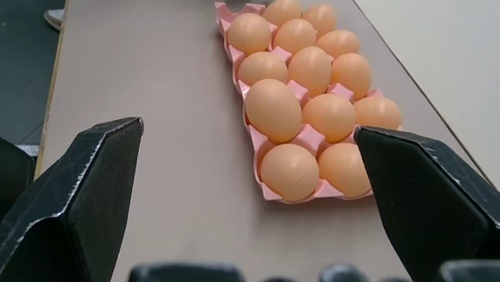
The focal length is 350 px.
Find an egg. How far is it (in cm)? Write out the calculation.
Location: (273, 110)
Edge pixels: (251, 87), (297, 132)
Apparent size = sqrt((297 - 251)**2 + (132 - 87)**2) = 64 px
Actual size ~ 4.7 cm
Depth = focal length * actual size / apparent size = 350 * 4.7 / 64 = 25.7 cm
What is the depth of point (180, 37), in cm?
35.8
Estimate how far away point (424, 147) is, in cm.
7.4
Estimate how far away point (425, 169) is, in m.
0.07
